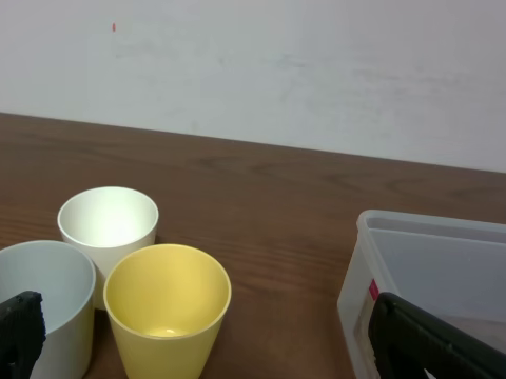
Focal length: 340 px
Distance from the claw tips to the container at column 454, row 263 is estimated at 11.8 inches.
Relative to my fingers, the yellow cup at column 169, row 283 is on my left.
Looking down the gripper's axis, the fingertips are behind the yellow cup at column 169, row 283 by 4.9 inches.
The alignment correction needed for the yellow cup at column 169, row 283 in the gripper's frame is 1.0 inches to the left and 3.9 inches down.
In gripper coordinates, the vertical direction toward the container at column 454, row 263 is down.
